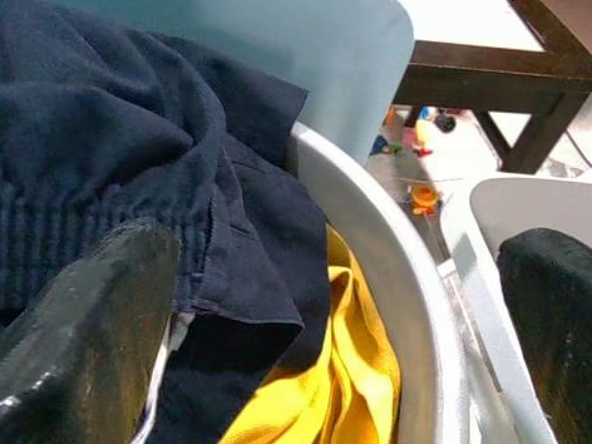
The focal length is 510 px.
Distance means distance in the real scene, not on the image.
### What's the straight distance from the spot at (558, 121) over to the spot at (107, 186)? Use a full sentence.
From the spot at (558, 121) to the spot at (107, 186) it is 789 mm.

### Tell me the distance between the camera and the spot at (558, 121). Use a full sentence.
Looking through the camera, the spot at (558, 121) is about 778 mm away.

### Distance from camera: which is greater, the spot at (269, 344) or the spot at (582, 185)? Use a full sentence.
Of the pair the spot at (269, 344) and the spot at (582, 185), the one farther out is the spot at (582, 185).

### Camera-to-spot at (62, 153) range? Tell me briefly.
The depth of the spot at (62, 153) is 149 mm.

